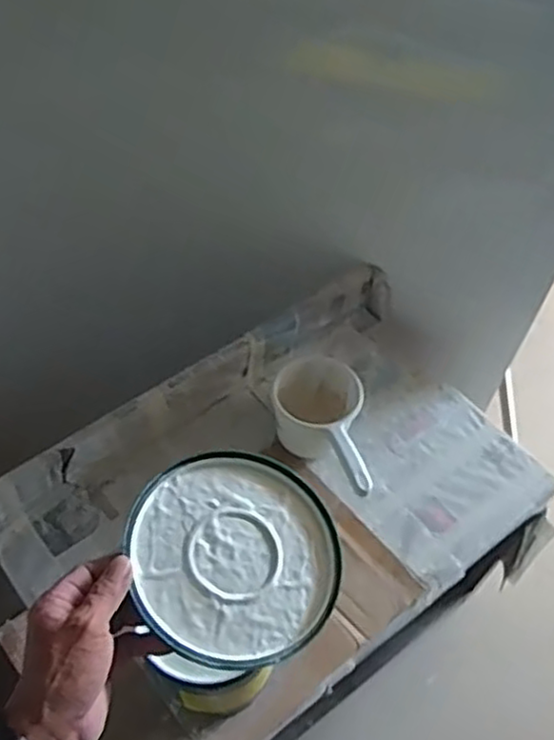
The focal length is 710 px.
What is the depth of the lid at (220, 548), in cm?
56.0
